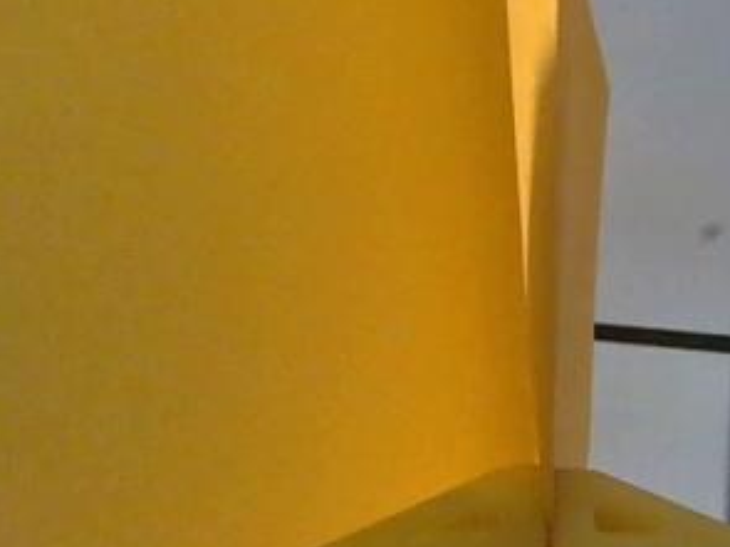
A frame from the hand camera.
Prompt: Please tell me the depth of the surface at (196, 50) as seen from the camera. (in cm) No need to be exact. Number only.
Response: 13

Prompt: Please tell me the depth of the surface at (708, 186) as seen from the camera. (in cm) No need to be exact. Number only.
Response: 20

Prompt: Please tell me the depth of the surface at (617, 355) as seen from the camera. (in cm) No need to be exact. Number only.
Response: 21

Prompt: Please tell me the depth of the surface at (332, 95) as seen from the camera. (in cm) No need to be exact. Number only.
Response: 14

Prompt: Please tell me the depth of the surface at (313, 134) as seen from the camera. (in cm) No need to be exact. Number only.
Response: 14

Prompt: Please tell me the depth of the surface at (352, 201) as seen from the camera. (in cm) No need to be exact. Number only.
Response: 14

